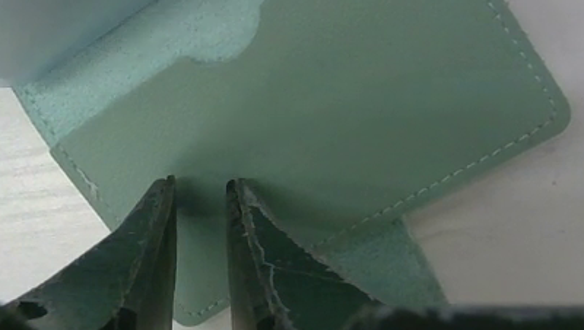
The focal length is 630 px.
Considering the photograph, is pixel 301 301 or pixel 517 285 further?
pixel 517 285

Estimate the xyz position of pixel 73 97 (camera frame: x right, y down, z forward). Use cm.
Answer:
(-5.3, -1.6, 14.6)

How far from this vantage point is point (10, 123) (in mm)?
151

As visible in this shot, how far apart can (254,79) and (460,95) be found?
4.6cm

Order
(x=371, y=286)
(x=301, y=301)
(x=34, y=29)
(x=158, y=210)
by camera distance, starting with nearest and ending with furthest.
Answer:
(x=301, y=301), (x=158, y=210), (x=34, y=29), (x=371, y=286)

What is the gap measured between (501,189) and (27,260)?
0.390 feet

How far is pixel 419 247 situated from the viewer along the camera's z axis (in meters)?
0.157

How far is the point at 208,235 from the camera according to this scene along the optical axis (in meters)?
0.155

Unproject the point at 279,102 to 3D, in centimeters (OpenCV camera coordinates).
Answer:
(-0.3, -1.4, 14.6)

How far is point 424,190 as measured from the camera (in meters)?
0.152

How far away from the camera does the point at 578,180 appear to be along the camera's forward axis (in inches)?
6.02

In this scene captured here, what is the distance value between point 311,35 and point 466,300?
0.074 meters

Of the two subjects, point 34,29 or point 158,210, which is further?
point 34,29

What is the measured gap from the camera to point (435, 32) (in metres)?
0.143

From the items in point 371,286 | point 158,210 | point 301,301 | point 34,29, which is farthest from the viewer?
point 371,286

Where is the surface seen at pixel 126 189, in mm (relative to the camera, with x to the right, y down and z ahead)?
(-41, 6, 151)

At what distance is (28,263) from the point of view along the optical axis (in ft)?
0.526

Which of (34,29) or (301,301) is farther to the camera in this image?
(34,29)

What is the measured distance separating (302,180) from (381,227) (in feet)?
0.072

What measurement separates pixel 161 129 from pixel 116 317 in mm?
83

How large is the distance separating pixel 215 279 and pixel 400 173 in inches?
2.05

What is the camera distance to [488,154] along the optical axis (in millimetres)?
150

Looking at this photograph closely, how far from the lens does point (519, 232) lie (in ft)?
0.513
